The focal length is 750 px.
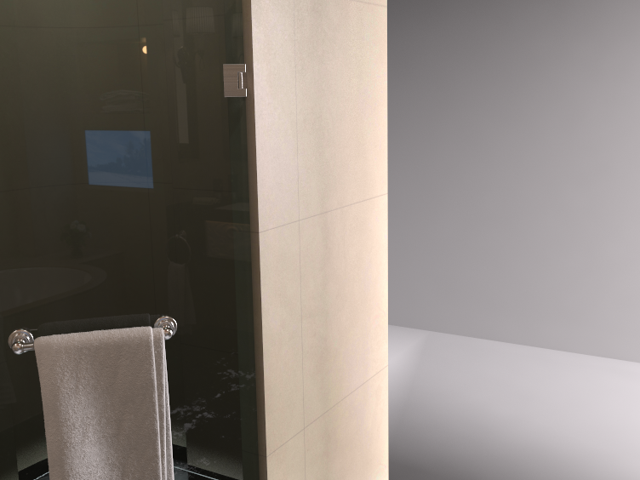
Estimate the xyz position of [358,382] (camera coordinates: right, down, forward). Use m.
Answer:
(0.13, 0.48, 2.57)

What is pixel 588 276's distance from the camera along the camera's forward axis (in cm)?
429

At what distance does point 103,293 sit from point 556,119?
3029 millimetres

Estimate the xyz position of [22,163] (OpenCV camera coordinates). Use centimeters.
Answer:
(-191, -49, 479)

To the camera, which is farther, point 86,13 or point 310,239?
point 86,13

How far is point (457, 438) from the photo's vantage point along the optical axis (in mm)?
3366

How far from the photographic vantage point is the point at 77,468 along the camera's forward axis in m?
1.85

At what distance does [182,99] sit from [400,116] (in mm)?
1577

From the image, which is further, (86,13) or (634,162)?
(86,13)

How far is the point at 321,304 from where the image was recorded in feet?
7.55

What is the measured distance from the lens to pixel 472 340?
4661 mm

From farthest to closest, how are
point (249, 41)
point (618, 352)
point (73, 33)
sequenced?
point (73, 33), point (618, 352), point (249, 41)

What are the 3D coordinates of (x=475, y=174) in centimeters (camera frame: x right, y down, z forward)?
(92, -39, 451)

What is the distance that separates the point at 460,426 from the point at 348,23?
2.00 metres

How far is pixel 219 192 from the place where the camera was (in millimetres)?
5248

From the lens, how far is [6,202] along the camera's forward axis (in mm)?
4678

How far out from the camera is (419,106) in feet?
15.1

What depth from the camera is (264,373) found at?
6.74 feet

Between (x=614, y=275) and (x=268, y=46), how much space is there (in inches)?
117

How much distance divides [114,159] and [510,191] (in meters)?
2.63

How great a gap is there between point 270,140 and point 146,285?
3342 millimetres

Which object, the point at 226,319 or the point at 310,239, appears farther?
the point at 226,319

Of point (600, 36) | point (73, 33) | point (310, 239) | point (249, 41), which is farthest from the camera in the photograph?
point (73, 33)
